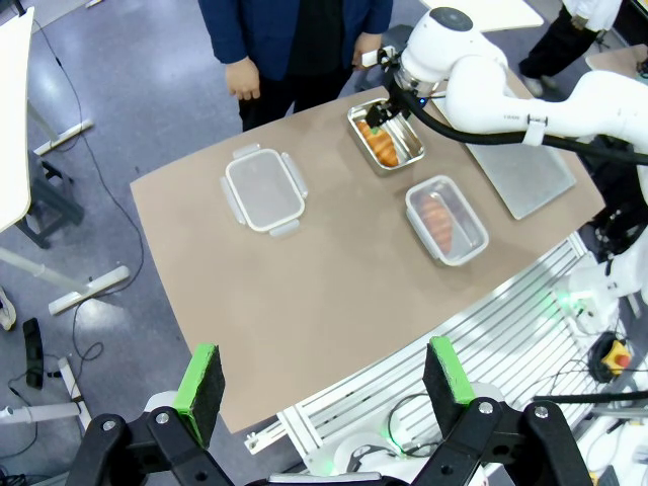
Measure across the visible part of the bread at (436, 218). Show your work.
True span ≈ 12.4 cm
Edge pixels: (423, 196), (451, 242)
Span in pixels = √((451 − 423)² + (242 − 196)²) = 54 px
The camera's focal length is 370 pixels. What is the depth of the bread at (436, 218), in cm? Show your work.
Distance from the camera = focal length × true span / span in pixels = 370 × 12.4 / 54 = 85.0 cm
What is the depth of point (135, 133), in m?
1.819
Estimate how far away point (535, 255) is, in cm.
81.4
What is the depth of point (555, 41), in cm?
176.2
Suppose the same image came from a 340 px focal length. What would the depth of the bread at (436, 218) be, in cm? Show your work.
Distance from the camera = focal length × true span / span in pixels = 340 × 12.4 / 54 = 78.1 cm
